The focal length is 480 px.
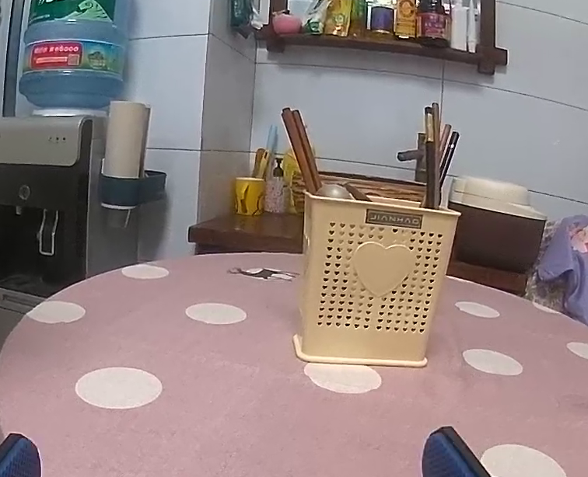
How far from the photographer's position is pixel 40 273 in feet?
3.293

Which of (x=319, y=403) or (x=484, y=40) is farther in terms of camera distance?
(x=484, y=40)

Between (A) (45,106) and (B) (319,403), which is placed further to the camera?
(A) (45,106)

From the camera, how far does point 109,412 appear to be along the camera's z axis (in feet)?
1.018

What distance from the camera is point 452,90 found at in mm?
1383

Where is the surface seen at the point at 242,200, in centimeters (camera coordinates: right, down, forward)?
(-14.7, -11.2, 137.1)

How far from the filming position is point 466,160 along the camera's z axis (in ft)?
4.624

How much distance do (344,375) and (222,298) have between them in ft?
0.748

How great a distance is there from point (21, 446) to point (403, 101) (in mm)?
1472

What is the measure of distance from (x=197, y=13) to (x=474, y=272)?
89.6 cm

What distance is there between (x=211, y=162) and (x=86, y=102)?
0.360m

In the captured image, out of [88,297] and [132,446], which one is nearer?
[132,446]

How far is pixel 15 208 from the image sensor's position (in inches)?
39.19

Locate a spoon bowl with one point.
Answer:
(336, 191)

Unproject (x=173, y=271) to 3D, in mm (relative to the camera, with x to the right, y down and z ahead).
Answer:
(-182, 49, 702)

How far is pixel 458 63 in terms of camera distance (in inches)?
53.70

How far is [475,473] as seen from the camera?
8.5 centimetres

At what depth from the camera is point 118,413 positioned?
0.312 metres
